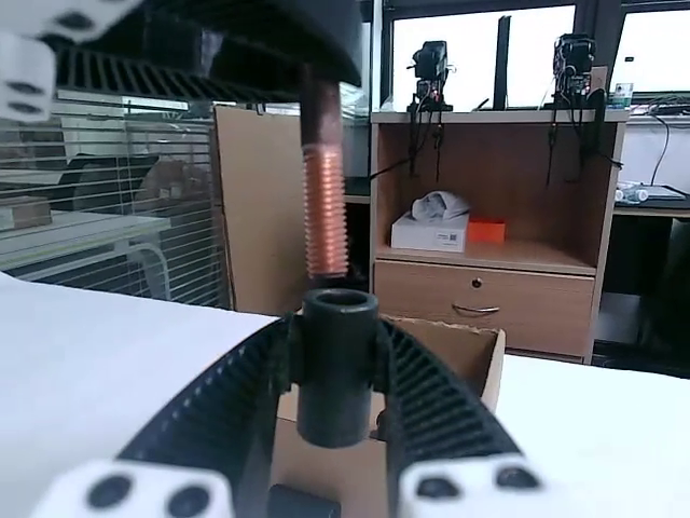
Could you work out the distance between the point at [653, 207] and the black sleeve at [337, 372]? I need it in cm.
142.6cm.
For the point at [221, 198] and the black sleeve at [337, 372], which is farther from the camera?
The point at [221, 198].
Which one's nearer, the point at [151, 408] or the point at [521, 246]?
The point at [151, 408].
In this picture, how far from the camera is the point at [474, 78]? I need it in cm.
193.2cm.
